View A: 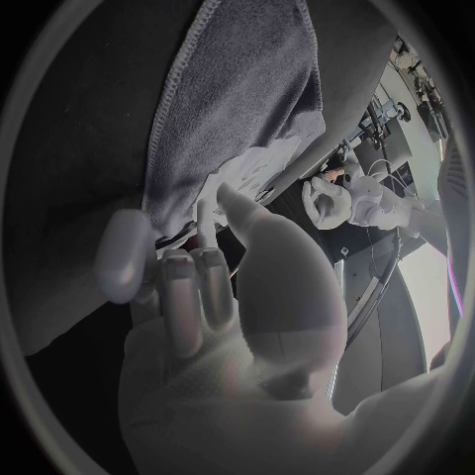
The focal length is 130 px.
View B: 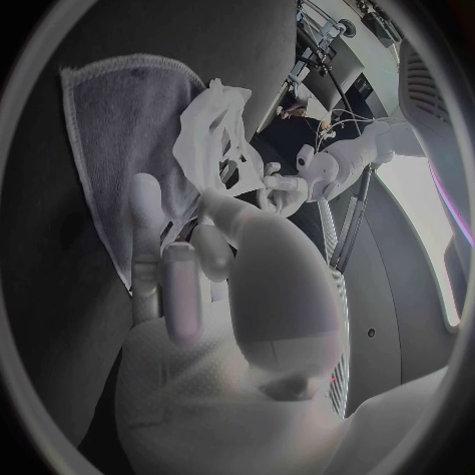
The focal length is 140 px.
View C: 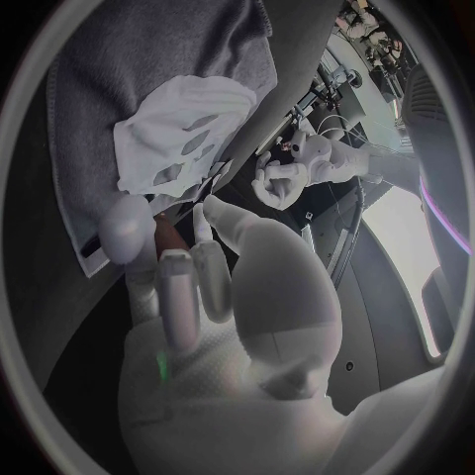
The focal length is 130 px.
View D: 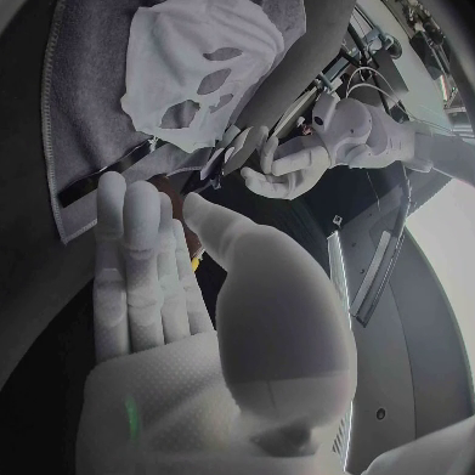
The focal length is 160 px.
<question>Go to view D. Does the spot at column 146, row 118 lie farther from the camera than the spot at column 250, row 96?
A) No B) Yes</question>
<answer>A) No</answer>
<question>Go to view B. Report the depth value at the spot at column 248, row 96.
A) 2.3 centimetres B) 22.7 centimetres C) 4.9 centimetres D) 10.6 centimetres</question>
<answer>B) 22.7 centimetres</answer>
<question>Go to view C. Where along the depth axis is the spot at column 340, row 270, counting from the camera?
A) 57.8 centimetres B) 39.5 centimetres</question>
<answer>A) 57.8 centimetres</answer>
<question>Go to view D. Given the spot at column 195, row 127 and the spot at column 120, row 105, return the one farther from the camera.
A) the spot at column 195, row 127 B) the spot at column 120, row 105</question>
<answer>A) the spot at column 195, row 127</answer>
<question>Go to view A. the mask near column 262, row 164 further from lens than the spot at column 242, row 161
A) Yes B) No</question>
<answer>A) Yes</answer>
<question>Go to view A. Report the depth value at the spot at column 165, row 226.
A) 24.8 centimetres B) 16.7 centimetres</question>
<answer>B) 16.7 centimetres</answer>
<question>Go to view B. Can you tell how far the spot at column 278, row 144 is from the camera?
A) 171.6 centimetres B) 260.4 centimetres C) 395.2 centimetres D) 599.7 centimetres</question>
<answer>A) 171.6 centimetres</answer>
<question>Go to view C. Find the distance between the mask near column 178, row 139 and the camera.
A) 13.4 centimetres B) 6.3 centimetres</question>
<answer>A) 13.4 centimetres</answer>
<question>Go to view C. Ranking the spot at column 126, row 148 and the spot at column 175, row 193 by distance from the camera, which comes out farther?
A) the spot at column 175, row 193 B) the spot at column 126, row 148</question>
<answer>A) the spot at column 175, row 193</answer>
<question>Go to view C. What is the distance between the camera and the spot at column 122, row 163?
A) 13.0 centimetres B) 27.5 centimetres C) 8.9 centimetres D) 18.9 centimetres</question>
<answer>C) 8.9 centimetres</answer>
